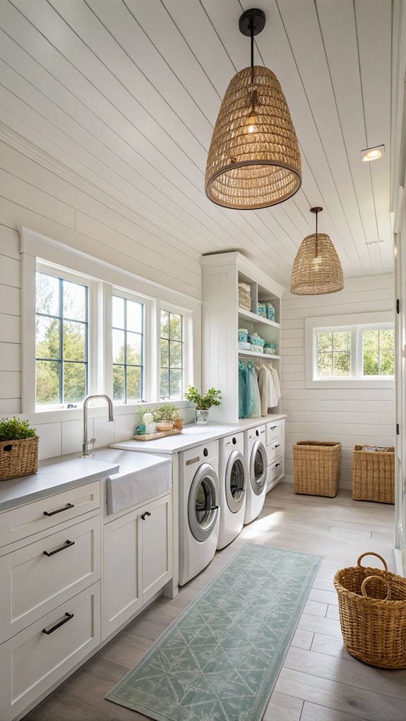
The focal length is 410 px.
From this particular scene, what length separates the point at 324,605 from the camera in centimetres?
244

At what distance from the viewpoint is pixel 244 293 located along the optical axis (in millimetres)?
4289

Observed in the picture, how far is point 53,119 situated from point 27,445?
155cm

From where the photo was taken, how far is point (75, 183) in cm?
254

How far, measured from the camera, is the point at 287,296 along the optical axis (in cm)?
563

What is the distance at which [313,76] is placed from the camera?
1744 millimetres

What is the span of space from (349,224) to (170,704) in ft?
11.0

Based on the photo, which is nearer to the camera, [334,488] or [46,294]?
[46,294]

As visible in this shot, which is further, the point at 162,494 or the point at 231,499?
the point at 231,499

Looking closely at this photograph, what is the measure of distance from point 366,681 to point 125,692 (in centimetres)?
105

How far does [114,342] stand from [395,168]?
205 cm

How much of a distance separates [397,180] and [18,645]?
101 inches

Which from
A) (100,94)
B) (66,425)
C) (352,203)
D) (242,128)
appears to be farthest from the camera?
(352,203)

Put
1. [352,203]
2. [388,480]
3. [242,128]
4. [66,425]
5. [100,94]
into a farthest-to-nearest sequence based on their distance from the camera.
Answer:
[388,480]
[352,203]
[66,425]
[100,94]
[242,128]

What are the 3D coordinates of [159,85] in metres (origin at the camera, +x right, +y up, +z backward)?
(-0.19, 1.18, -1.78)

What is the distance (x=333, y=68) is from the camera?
170 cm

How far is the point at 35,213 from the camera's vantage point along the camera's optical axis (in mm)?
2289

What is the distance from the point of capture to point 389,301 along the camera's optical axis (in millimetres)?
5062

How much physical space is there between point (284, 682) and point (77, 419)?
5.53 feet

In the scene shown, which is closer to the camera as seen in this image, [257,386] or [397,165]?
[397,165]

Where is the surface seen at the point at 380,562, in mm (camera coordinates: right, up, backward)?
(1277, -1449, -2969)

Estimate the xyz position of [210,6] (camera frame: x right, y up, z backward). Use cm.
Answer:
(3, 121, -141)

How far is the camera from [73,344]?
263cm
